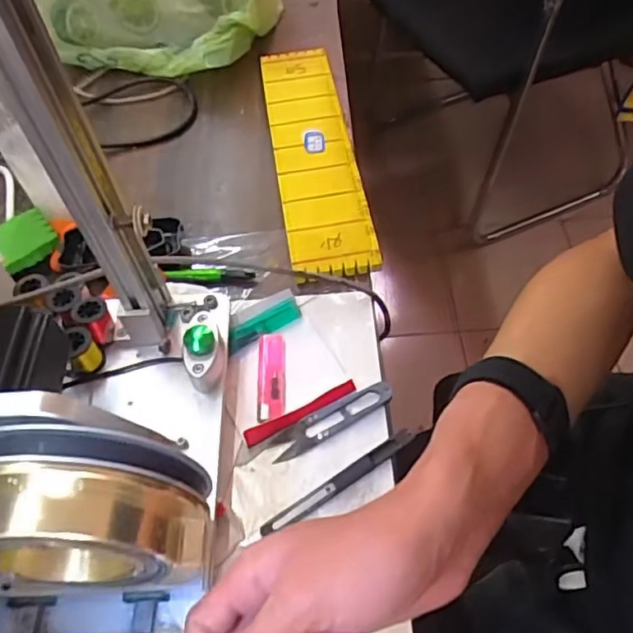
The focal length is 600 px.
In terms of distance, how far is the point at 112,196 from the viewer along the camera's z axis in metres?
0.389

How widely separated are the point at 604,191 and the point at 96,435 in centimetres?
137.4

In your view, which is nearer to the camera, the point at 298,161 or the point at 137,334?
the point at 137,334

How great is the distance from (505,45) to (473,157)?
1.277ft

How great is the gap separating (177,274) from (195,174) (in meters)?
0.184

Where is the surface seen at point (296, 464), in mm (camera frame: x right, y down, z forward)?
(-15, 109, 437)

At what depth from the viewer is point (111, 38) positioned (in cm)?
71.2

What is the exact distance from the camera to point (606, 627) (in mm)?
393

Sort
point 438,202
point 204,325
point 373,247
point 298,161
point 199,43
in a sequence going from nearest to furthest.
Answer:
1. point 204,325
2. point 373,247
3. point 298,161
4. point 199,43
5. point 438,202

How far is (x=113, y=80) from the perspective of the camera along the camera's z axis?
28.57 inches

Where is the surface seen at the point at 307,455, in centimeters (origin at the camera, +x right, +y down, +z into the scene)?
(-0.6, 10.2, 44.0)

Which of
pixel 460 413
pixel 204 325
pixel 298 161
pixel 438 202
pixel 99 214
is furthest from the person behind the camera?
pixel 438 202

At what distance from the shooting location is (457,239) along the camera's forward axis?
141.1 centimetres

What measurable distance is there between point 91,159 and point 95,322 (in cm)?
14.3

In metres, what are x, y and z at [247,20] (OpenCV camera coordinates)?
(-0.079, -0.338, 0.681)

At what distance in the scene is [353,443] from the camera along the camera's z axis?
444 millimetres

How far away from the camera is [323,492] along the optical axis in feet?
1.386

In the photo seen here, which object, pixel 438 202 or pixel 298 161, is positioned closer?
pixel 298 161

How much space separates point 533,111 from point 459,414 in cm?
137.9

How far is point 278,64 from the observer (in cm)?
69.3

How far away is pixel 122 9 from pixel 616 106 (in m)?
1.013

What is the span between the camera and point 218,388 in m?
0.461
